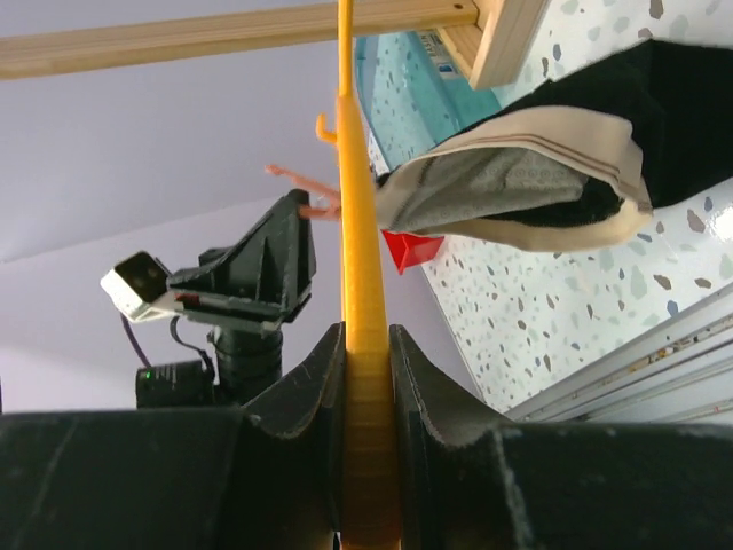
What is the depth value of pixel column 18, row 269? 1015mm
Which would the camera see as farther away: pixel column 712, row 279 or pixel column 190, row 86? Pixel column 190, row 86
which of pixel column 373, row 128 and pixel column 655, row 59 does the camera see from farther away Pixel column 373, row 128
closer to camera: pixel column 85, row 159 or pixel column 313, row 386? Pixel column 313, row 386
